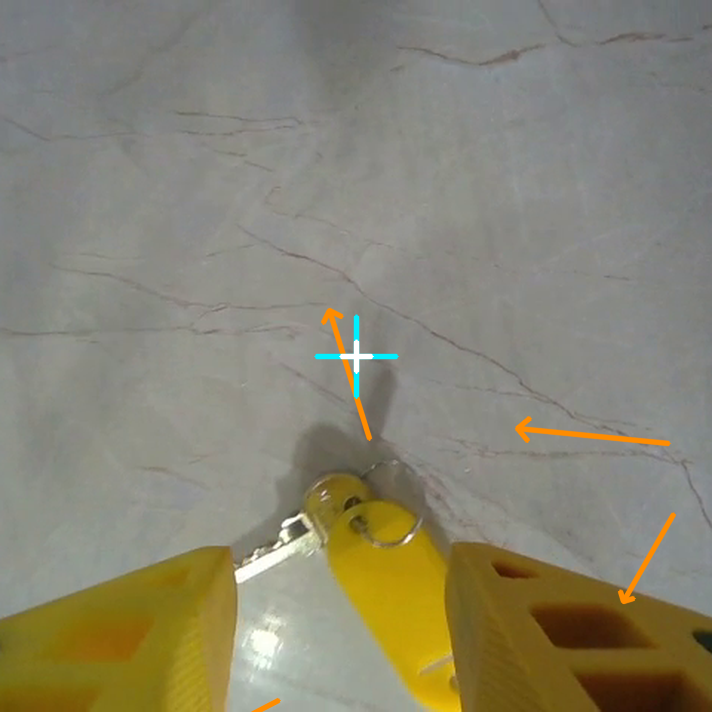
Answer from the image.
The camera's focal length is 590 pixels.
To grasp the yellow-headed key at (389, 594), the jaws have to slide right.
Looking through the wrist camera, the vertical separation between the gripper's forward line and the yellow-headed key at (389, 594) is 2.4 centimeters down.
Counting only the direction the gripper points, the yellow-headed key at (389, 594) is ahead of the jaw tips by 1.8 centimeters.
